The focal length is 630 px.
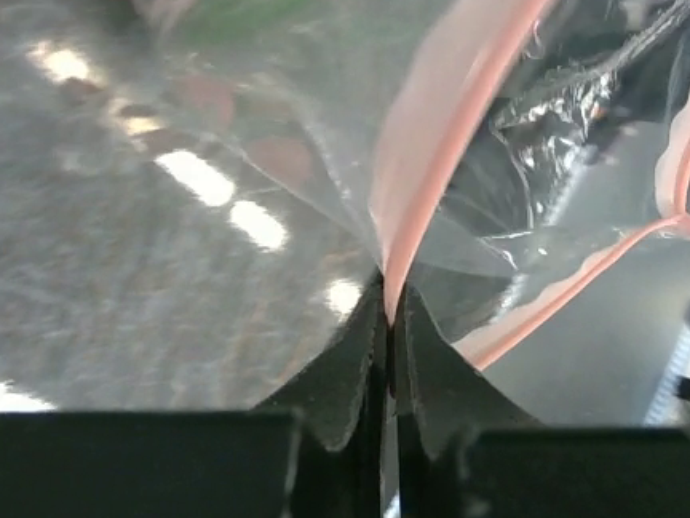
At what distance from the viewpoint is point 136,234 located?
1.107 ft

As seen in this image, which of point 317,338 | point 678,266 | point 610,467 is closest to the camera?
point 610,467

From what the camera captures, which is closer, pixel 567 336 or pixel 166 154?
pixel 166 154

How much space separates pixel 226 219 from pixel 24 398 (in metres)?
0.133

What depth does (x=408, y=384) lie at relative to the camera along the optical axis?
0.090 m

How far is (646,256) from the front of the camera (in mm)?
681

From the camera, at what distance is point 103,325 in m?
0.336

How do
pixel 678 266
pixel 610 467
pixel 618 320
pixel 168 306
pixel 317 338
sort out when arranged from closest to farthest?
pixel 610 467, pixel 168 306, pixel 317 338, pixel 618 320, pixel 678 266

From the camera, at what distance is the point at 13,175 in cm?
29.8

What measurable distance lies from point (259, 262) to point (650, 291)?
51.6 centimetres

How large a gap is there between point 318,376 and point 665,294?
29.28 inches

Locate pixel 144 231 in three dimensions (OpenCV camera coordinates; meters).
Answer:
(-0.105, -0.015, 0.339)

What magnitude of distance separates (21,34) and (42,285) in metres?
0.117

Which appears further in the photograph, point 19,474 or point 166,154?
point 166,154

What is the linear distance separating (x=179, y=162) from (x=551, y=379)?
1.395ft

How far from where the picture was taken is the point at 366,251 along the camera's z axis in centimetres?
43.3

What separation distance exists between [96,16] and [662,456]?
33.2 cm

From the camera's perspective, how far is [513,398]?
570 mm

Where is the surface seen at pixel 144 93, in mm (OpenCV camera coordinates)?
(-103, -85, 326)

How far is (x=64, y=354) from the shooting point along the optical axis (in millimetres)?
328

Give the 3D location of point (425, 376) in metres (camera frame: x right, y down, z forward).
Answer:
(0.012, 0.017, 0.091)

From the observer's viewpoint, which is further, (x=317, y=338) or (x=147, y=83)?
(x=317, y=338)

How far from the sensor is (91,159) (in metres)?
0.317
